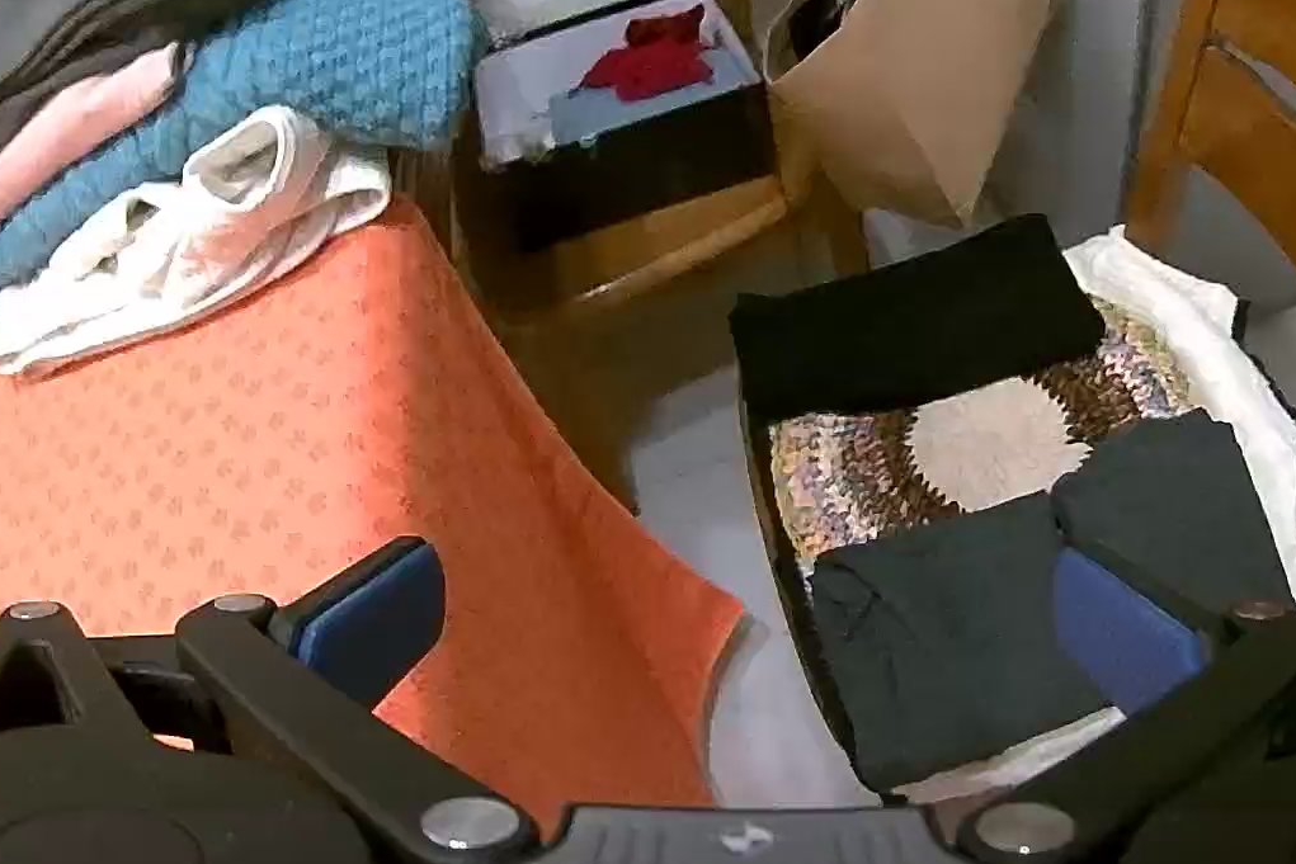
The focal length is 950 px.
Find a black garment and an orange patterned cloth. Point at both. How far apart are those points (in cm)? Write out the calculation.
Black garment: at (995, 305), depth ≈ 82.5 cm
Orange patterned cloth: at (353, 409), depth ≈ 44.6 cm
Gap across the image ≈ 42.8 cm
Depth gap = 82.5 - 44.6 = 37.9 cm
Distance = √(gap across the image² + depth gap²) = √(42.8² + 37.9²) = 57.2 cm
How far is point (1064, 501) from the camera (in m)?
0.663
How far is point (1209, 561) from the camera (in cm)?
61.3
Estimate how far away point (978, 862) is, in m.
0.055
